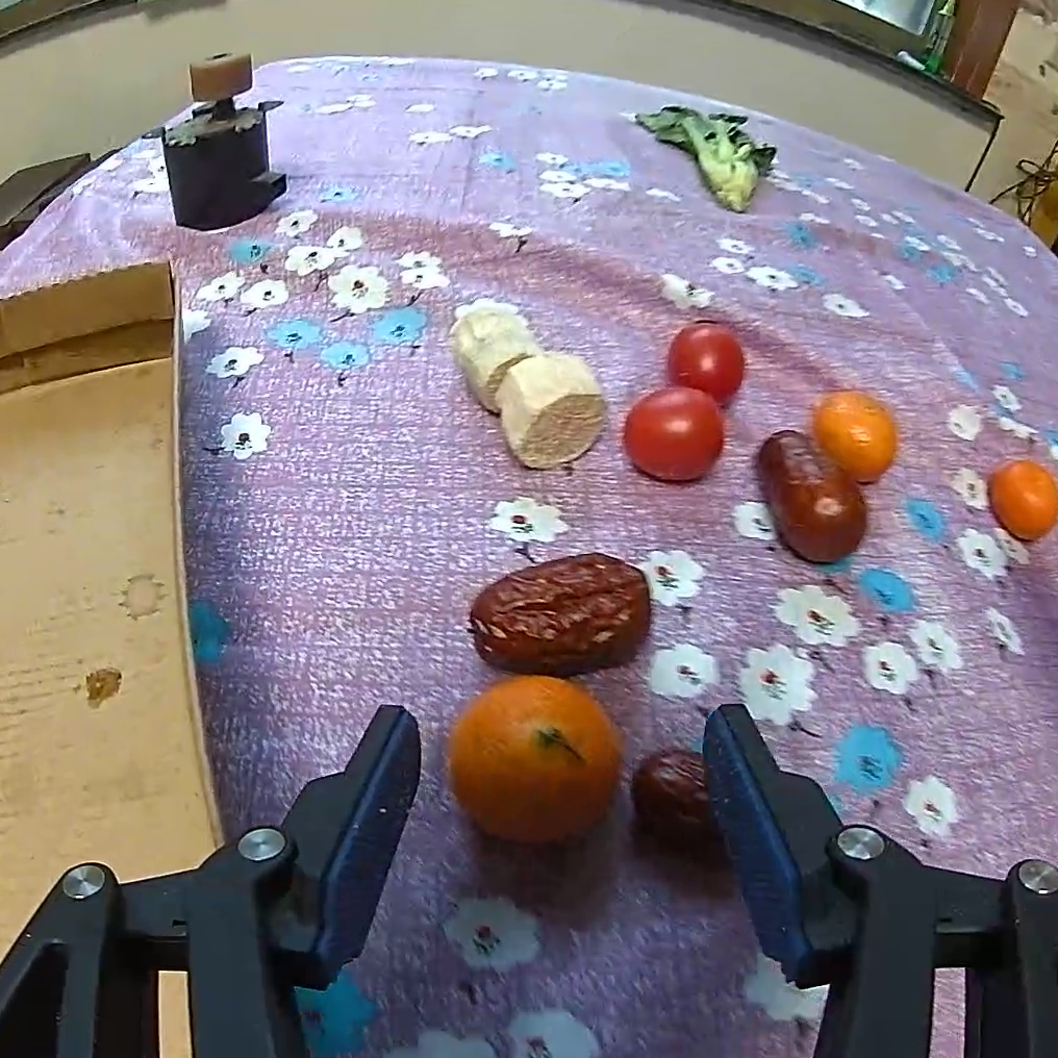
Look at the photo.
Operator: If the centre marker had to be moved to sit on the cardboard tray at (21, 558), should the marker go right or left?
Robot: left
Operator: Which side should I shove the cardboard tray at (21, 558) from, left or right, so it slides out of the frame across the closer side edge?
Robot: right
